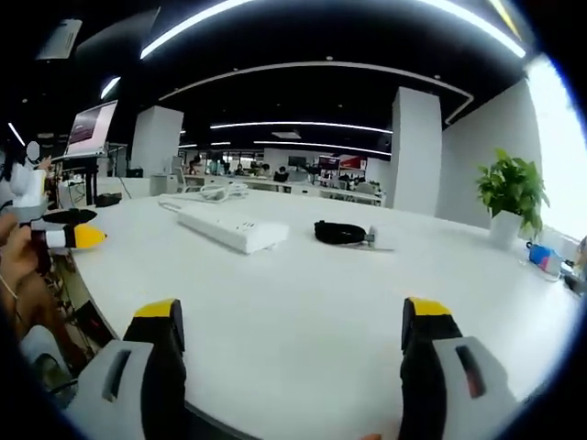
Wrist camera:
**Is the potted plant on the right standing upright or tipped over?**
The potted plant is standing upright.

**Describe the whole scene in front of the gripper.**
A white table in a large office holds a white power strip with a cord, a black object with a metallic end, and a green plant in a white pot. The two gripper fingers with yellow tips reach in from the bottom edge. Behind the table are white pillars, more desks and people under a dark ceiling with long strip lights.

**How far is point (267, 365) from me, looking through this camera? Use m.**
0.081 m.

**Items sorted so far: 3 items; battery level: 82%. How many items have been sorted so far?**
3 items

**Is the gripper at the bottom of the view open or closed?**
The gripper is open, with its two fingers spread apart.

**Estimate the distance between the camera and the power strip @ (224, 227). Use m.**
0.251 m.

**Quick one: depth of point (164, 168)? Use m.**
3.678 m.

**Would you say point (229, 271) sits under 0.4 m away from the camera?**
Yep.

